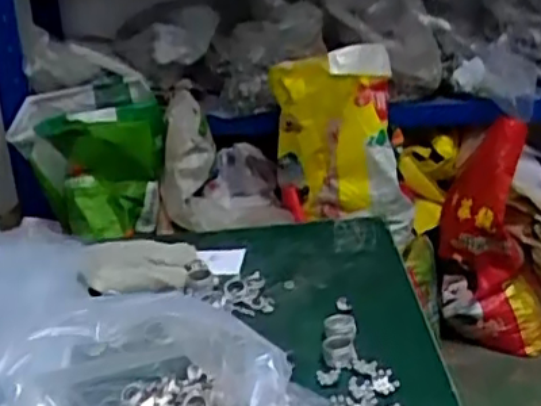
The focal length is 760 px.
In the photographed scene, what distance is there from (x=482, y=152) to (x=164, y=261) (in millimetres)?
1216

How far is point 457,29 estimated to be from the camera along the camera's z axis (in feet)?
6.326

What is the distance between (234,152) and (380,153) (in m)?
0.395

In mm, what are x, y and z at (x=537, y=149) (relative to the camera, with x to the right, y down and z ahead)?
(716, -143, 2021)

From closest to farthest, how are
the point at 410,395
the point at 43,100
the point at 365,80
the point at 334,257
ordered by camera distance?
the point at 410,395
the point at 334,257
the point at 365,80
the point at 43,100

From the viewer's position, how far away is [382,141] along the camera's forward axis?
1.685 meters

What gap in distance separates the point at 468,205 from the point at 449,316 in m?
0.287

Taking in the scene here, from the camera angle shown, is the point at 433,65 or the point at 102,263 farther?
the point at 433,65

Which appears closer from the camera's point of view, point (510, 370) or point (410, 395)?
point (410, 395)

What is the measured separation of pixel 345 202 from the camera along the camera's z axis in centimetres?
179.8

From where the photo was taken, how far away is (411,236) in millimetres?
1878

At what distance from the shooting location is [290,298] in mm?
785

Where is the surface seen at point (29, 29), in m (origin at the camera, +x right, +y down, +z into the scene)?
(-0.547, -0.394, 1.748)

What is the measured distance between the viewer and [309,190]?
1783 millimetres

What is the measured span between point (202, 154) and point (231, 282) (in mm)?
921

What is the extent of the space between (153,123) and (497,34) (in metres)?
0.893

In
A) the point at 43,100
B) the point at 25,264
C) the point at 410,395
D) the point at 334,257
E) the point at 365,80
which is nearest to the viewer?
the point at 410,395

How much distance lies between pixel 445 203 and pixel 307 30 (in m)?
0.551

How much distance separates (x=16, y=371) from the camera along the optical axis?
2.053 ft

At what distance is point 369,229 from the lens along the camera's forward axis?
88.0cm

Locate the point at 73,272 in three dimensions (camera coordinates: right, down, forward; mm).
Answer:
(-201, 71, 785)

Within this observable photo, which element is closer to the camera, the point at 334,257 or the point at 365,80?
the point at 334,257

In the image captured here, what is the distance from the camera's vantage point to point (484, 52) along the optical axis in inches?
76.93
